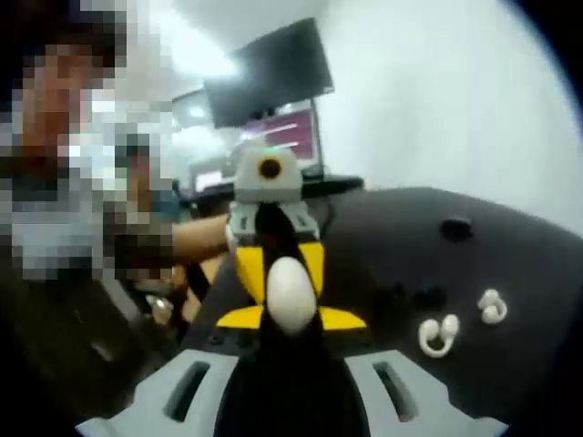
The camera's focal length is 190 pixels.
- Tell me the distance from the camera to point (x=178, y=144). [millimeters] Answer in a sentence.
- Point (x=178, y=144) sits about 2305 millimetres away.
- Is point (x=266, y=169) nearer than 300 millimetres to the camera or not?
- yes
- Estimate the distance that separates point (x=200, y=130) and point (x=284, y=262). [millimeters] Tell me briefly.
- approx 2864 millimetres
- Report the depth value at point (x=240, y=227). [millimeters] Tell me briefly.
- Depth: 182 millimetres.
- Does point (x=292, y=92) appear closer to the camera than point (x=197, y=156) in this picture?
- yes
